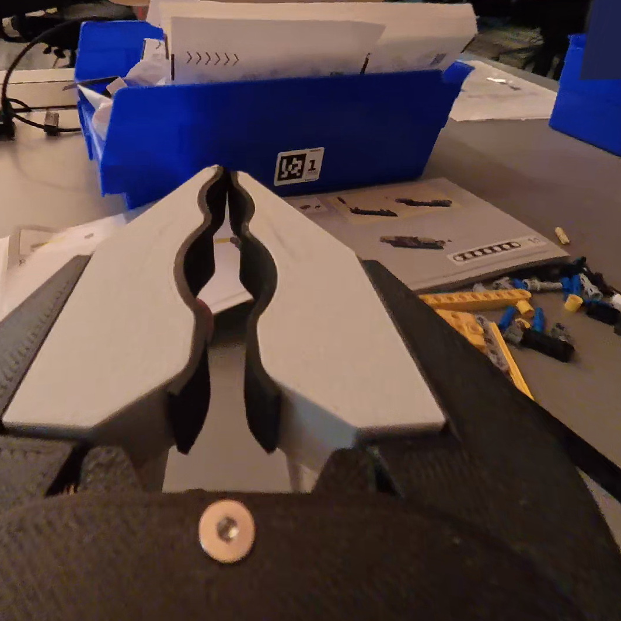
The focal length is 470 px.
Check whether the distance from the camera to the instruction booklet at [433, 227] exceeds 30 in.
No.
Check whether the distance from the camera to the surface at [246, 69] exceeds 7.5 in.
Yes.
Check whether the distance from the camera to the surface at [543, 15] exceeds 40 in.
Yes.
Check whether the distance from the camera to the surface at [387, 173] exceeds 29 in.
No.
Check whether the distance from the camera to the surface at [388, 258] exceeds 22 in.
No.
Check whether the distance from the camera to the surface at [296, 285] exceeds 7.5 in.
No.
